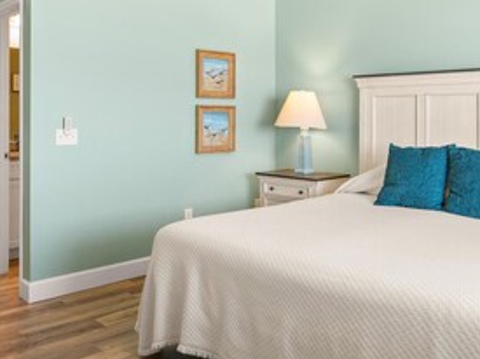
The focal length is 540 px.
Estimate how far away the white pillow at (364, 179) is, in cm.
355.9
